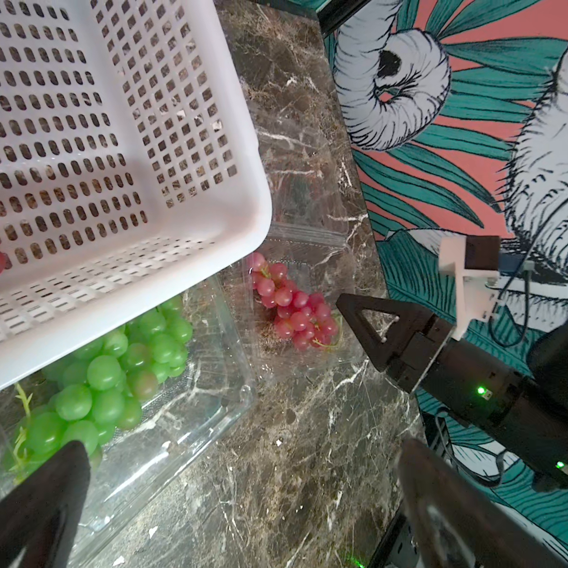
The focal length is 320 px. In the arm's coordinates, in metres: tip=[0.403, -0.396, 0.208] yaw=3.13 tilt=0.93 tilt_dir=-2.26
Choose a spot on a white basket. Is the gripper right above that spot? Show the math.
White basket: pixel (237, 162)
Going straight down, the gripper lands at: (110, 404)
Gap right in the image: about 0.066 m
Gap up in the image: about 0.152 m
Image right, in the arm's axes = (cos(yaw), sin(yaw)) = (cos(3.13), sin(3.13)) = (-1.000, 0.012)
Image up, in the arm's axes = (-sin(yaw), cos(yaw)) = (-0.012, -1.000)
Move = gap right * image right + gap up * image up = 0.066 * (-1.000, 0.012) + 0.152 * (-0.012, -1.000) = (-0.068, -0.151) m
New position = tip + move = (0.403, -0.396) + (-0.068, -0.151) = (0.335, -0.547) m
Length of the move = sqrt((-0.068)^2 + (-0.151)^2) = 0.166 m
Lined up (within 0.02 m)? 0.166 >= 0.02, so no
